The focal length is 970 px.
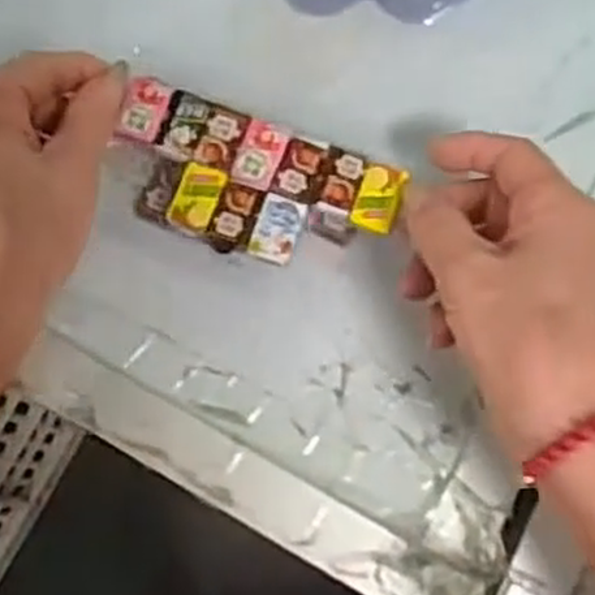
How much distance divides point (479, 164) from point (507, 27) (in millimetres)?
90

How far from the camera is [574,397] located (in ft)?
0.958

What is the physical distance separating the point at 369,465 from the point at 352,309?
0.061 metres

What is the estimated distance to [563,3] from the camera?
421 mm

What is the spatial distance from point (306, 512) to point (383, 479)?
0.105ft

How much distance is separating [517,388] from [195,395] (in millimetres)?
138

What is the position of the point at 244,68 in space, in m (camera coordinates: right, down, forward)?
(-0.024, -0.102, 0.420)

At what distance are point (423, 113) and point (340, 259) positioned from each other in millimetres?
75

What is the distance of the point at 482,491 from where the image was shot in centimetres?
37.5

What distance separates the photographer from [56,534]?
1.172 m

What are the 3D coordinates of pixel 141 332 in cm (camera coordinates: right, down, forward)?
(-6.1, 1.3, 38.6)

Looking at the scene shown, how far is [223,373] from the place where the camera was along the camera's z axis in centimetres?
38.9

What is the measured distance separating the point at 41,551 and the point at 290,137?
912 millimetres

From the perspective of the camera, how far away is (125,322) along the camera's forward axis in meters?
0.384

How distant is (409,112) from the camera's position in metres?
0.410

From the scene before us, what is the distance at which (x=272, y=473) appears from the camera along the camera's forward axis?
0.380 meters

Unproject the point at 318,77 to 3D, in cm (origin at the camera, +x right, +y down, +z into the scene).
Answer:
(0.9, -9.6, 41.4)

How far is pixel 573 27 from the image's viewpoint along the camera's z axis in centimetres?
41.9
